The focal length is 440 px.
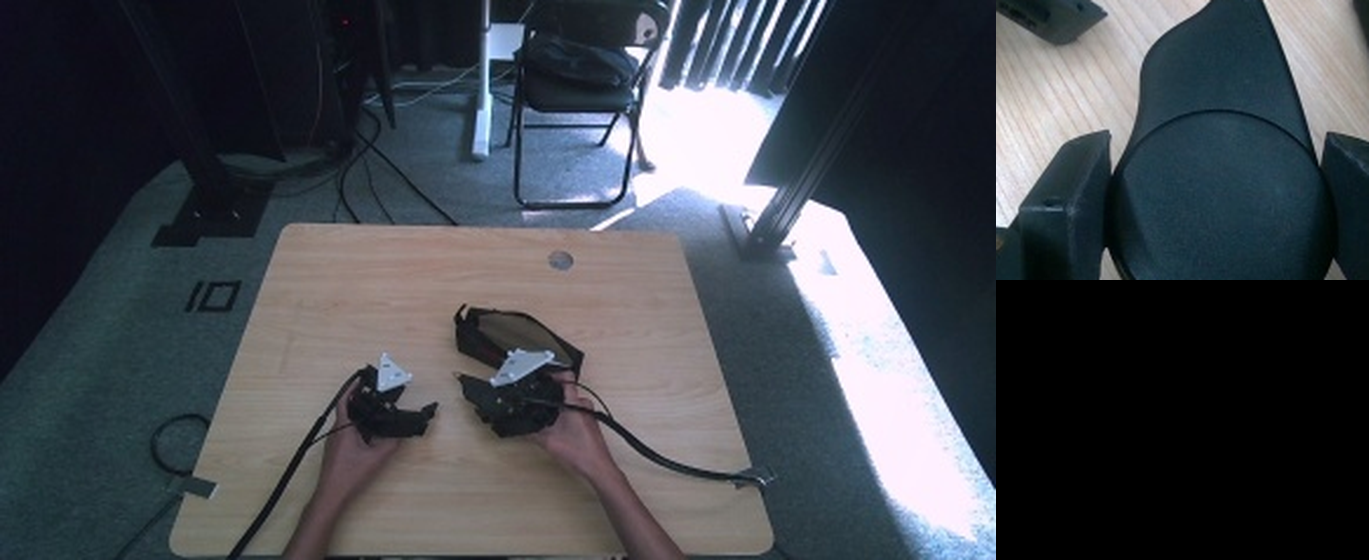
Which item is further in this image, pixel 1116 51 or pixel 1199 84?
pixel 1116 51

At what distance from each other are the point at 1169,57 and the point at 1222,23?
0.047ft

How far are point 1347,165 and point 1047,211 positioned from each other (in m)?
0.06

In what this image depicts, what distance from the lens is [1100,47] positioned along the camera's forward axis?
0.562ft

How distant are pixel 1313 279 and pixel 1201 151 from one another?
0.03 metres

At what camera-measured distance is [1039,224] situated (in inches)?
2.60

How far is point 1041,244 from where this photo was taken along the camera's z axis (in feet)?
0.22

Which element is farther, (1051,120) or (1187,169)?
(1051,120)

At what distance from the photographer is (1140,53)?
0.561ft

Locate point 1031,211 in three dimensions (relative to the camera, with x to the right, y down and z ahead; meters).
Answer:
(-0.023, 0.011, 0.066)

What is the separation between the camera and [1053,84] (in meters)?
0.16

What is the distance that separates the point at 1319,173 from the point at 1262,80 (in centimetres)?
2.2

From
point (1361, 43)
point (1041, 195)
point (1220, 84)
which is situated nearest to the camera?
point (1041, 195)

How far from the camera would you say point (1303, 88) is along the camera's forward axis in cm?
16.9

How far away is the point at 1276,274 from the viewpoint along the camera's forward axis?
0.08m

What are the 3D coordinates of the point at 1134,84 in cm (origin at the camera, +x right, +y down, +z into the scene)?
(-1.8, -2.1, 16.5)

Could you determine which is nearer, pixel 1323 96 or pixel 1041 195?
pixel 1041 195

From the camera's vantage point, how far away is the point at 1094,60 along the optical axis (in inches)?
6.63

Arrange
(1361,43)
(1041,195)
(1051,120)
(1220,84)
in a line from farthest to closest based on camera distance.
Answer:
(1361,43) > (1051,120) > (1220,84) > (1041,195)

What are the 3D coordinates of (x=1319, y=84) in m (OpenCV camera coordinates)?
(0.052, -0.021, 0.170)

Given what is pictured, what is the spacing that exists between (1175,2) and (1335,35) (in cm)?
6.7

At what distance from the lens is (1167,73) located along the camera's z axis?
3.60 inches
